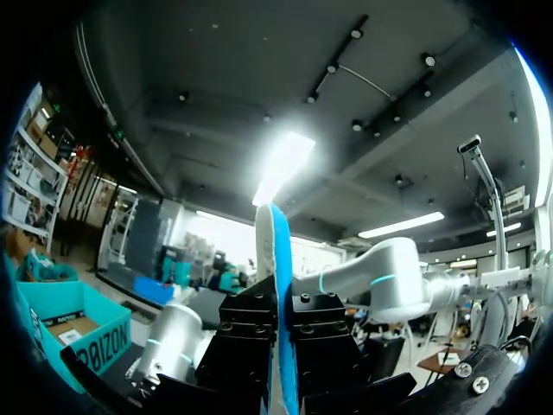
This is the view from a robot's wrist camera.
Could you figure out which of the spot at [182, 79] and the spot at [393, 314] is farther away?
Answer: The spot at [182, 79].
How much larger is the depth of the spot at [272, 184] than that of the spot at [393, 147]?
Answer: 1.19 m.
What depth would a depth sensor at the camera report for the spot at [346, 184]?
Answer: 2.44 m.
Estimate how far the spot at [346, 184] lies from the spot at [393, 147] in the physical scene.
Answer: 1.00 m.
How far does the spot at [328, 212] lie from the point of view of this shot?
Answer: 3.73 m.
